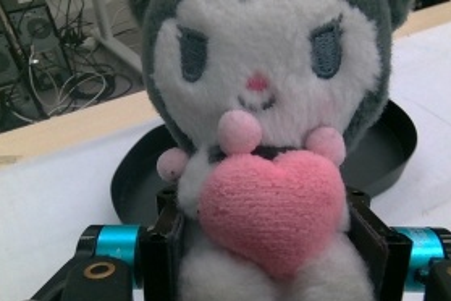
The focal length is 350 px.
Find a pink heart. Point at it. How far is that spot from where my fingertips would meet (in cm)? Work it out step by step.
Where the fingertips would meet: pixel (258, 213), depth ≈ 11.2 cm
Pink heart: pixel (272, 201), depth ≈ 7.5 cm
Ahead = object depth - fingertip depth = 7.5 - 11.2 = -3.7 cm
Right of the fingertips ≈ -0.1 cm
Down from the fingertips ≈ -0.5 cm
Distance = √(ahead² + right² + down²) = √((-3.7)² + (-0.1)² + (-0.5)²) = 3.7 cm
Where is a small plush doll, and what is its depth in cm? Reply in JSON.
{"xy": [267, 68], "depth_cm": 8.2}
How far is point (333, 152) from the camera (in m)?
0.087
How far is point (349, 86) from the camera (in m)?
0.086
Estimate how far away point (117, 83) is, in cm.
155.0
